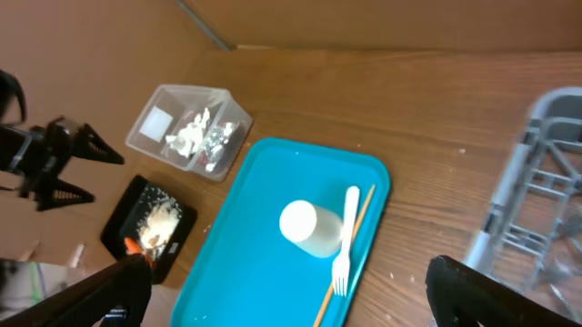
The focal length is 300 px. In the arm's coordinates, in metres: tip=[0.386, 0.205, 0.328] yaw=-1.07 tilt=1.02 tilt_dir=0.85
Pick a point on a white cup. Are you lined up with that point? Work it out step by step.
White cup: at (307, 226)
Spot straight below the gripper: (426, 308)
Offset right in the picture ~ -0.116 m
Offset up in the picture ~ 0.098 m
Picture right, in the arm's axes = (cos(yaw), sin(yaw)) = (cos(-1.07), sin(-1.07)) = (0.480, -0.877)
Picture up, in the arm's axes = (-sin(yaw), cos(yaw)) = (0.877, 0.480)
Move = offset right * picture right + offset up * picture up = -0.116 * (0.480, -0.877) + 0.098 * (0.877, 0.480) = (0.030, 0.149) m
New position = tip + move = (0.386, 0.205) + (0.030, 0.149) = (0.416, 0.354) m
Distance to move = sqrt(0.030**2 + 0.149**2) = 0.152 m
Lined up (within 0.02 m)? 0.152 >= 0.02, so no
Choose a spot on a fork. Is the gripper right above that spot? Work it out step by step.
Fork: at (350, 213)
Spot straight below the gripper: (426, 308)
Offset right in the picture ~ -0.079 m
Offset up in the picture ~ 0.129 m
Picture right, in the arm's axes = (cos(yaw), sin(yaw)) = (cos(-1.07), sin(-1.07)) = (0.480, -0.877)
Picture up, in the arm's axes = (-sin(yaw), cos(yaw)) = (0.877, 0.480)
Move = offset right * picture right + offset up * picture up = -0.079 * (0.480, -0.877) + 0.129 * (0.877, 0.480) = (0.075, 0.131) m
New position = tip + move = (0.386, 0.205) + (0.075, 0.131) = (0.461, 0.336) m
Distance to move = sqrt(0.075**2 + 0.131**2) = 0.151 m
Lined up (within 0.02 m)? 0.151 >= 0.02, so no
